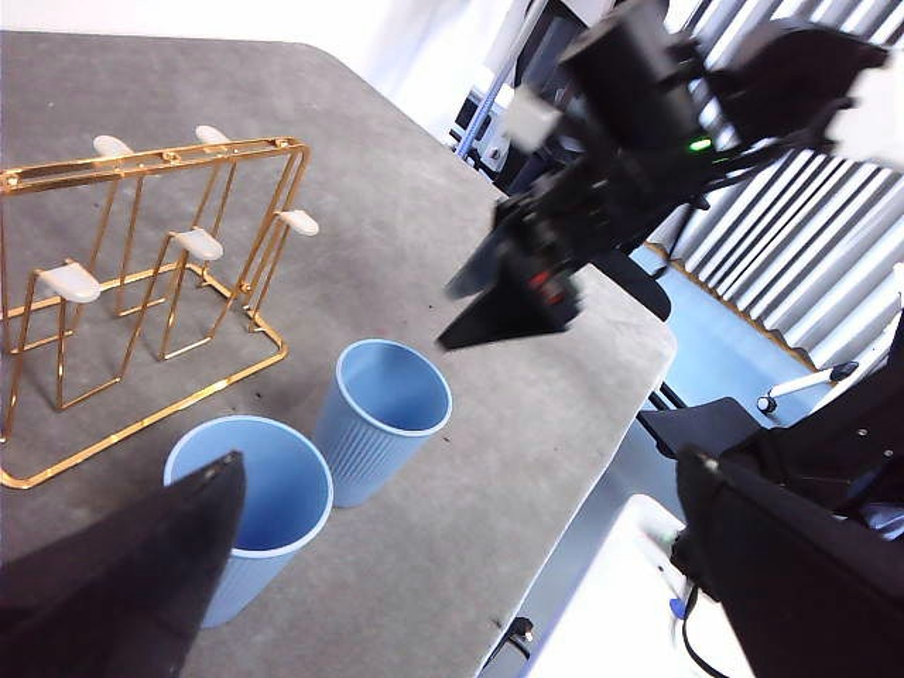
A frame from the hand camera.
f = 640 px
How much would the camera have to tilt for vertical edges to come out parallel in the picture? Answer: 34 deg.
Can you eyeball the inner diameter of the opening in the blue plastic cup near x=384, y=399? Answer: 7.6 centimeters.
